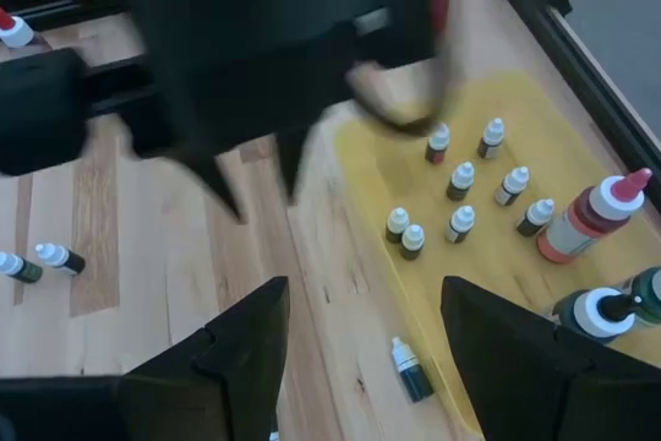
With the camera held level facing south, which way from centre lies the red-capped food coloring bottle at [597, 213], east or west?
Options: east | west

west

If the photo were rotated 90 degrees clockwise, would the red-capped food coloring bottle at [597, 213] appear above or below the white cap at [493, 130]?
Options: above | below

below

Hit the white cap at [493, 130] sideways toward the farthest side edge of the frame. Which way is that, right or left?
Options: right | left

left

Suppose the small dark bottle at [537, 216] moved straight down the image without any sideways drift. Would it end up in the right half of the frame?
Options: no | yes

yes

